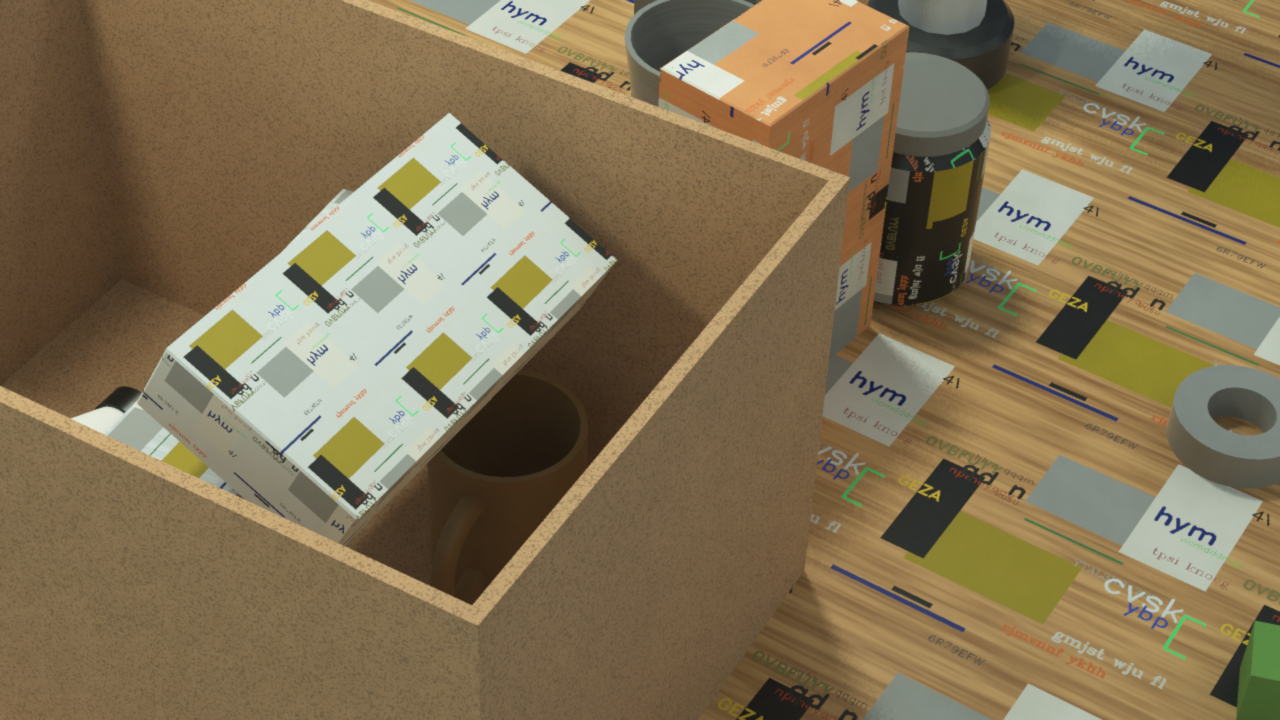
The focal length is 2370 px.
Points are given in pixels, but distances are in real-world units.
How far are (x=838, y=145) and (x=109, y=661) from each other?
392mm

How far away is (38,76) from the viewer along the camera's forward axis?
105.0cm

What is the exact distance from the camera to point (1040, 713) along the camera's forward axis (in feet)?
3.24

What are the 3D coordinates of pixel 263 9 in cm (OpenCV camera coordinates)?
(-15.8, -14.7, 99.7)

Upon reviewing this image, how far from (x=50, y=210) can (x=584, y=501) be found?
429mm

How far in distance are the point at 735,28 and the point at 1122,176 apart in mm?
312

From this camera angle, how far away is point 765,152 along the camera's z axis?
2.967 feet

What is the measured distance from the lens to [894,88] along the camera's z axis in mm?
1060

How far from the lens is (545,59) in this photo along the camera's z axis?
131.9cm

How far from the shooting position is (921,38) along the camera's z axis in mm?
1284

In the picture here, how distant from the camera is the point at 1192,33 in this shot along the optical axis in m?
1.36

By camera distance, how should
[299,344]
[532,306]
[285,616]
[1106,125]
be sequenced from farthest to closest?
[1106,125] > [532,306] > [299,344] > [285,616]

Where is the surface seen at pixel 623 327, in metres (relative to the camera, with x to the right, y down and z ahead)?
(-0.007, -0.014, 1.001)

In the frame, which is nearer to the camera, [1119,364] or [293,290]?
[293,290]

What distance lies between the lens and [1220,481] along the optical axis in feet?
3.58

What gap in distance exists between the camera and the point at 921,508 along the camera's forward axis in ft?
3.52

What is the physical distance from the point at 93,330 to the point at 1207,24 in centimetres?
65.6

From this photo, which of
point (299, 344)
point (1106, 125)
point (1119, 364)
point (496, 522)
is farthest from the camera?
point (1106, 125)

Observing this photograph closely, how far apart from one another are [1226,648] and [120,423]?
0.47m

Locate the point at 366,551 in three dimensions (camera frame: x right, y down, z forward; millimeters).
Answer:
(-120, 84, 1040)

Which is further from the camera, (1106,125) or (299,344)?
(1106,125)

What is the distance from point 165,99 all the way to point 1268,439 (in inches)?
20.66
